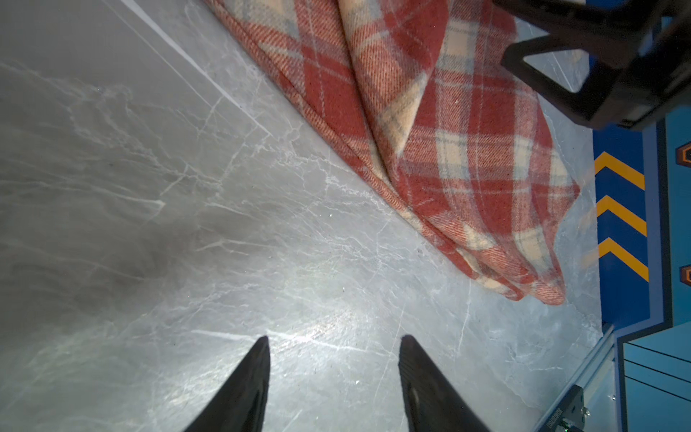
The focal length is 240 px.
Does the point at column 49, row 179 appear deeper in the image than the plaid skirt at column 449, row 149? Reply YES or NO. NO
Relative to the point at column 288, row 28, how far back does the point at column 346, row 345 sit in mm? No need to be exact. Number only. 28
Give the 3D distance separating the plaid skirt at column 449, row 149 and the point at column 445, row 234. Report lengths in mm. No need to be exact. Number only. 71
depth of the point at column 598, row 355
Report lengths in mm. No need to be exact. Number only. 462
What's the distance to the point at column 502, row 355 from the camera position in mm? No need to be exact. Number only. 292
